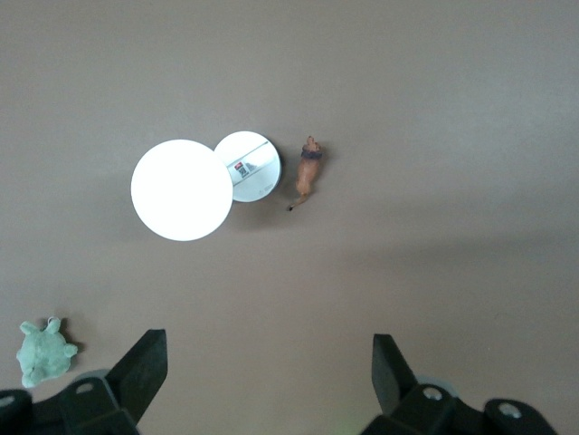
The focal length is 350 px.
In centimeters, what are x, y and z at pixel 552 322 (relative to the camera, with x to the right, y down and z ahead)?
(47.4, 18.3, 63.3)

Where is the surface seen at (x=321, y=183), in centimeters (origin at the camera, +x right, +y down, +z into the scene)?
(5.1, -6.6, 61.8)

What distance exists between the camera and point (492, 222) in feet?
2.019

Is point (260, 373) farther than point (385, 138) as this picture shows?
Yes

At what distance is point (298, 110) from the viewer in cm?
60.4

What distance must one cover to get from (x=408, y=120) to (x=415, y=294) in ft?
1.019

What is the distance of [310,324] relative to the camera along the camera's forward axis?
65.1cm

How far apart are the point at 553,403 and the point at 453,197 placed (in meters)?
0.437

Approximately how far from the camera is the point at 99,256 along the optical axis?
25.57 inches

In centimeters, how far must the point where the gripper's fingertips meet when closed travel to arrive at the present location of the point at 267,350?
53.0

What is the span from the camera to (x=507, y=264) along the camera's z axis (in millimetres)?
623

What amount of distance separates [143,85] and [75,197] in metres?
0.237

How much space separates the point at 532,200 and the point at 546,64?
226 mm

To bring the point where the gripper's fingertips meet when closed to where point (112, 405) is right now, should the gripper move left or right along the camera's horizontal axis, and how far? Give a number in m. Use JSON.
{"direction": "left", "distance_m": 0.040}

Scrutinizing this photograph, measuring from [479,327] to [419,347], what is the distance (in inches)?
4.51

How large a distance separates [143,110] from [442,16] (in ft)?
1.744

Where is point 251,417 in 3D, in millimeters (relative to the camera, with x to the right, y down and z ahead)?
(-81, 382, 681)

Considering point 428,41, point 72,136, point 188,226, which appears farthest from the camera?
point 72,136

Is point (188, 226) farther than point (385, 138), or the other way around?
point (385, 138)

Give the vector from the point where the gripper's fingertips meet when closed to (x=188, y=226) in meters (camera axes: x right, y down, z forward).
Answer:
(-0.111, -0.057, 0.246)

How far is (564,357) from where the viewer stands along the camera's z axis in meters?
0.641

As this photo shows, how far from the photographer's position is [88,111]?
61.4cm

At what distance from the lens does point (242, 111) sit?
60.6 centimetres

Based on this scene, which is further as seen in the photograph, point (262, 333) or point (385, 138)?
point (262, 333)

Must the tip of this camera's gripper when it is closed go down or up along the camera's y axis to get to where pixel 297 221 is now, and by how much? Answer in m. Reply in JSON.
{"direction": "up", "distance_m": 0.062}

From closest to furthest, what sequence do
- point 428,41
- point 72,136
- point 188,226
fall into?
point 188,226, point 428,41, point 72,136

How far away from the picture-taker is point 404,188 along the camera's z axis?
0.614 meters
